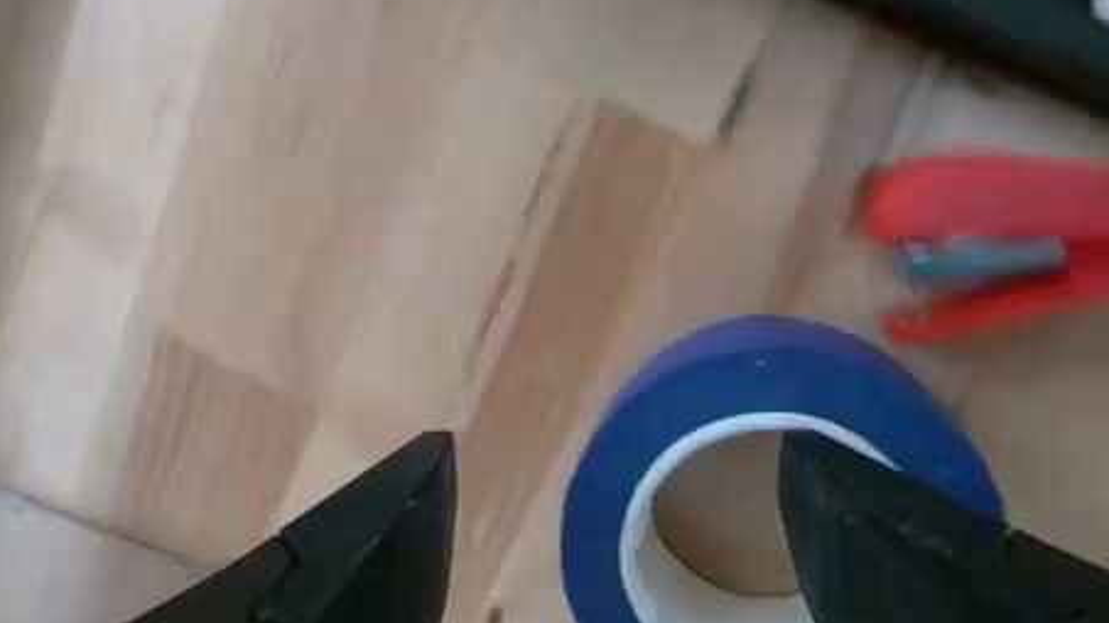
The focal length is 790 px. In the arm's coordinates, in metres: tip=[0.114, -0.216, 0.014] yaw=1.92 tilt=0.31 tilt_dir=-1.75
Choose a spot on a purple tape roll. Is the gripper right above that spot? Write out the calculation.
Purple tape roll: at (749, 371)
Where the gripper would land: (640, 440)
Error right in the image ≈ 0.015 m
Error up in the image ≈ 0.011 m
Image right, in the arm's axes = (cos(yaw), sin(yaw)) = (cos(1.92), sin(1.92)) = (-0.342, 0.940)
Image up, in the arm's axes = (-sin(yaw), cos(yaw)) = (-0.940, -0.342)
Move = error right × image right + error up × image up = 0.015 × (-0.342, 0.940) + 0.011 × (-0.940, -0.342) = (-0.015, 0.010) m
Target = tip + move = (0.114, -0.216) + (-0.015, 0.010) = (0.099, -0.206) m
Distance to move = √((-0.015)² + 0.010²) = 0.018 m
Lined up (within 0.02 m)? 0.018 < 0.02, so yes
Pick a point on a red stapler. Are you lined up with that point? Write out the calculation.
Red stapler: at (1031, 239)
Where the gripper would land: (640, 440)
Error right in the image ≈ 0.051 m
Error up in the image ≈ 0.029 m
Image right, in the arm's axes = (cos(yaw), sin(yaw)) = (cos(1.92), sin(1.92)) = (-0.342, 0.940)
Image up, in the arm's axes = (-sin(yaw), cos(yaw)) = (-0.940, -0.342)
Move = error right × image right + error up × image up = 0.051 × (-0.342, 0.940) + 0.029 × (-0.940, -0.342) = (-0.045, 0.038) m
Target = tip + move = (0.114, -0.216) + (-0.045, 0.038) = (0.069, -0.178) m
Distance to move = √((-0.045)² + 0.038²) = 0.059 m
Lined up (within 0.02 m)? 0.059 ≥ 0.02, so no
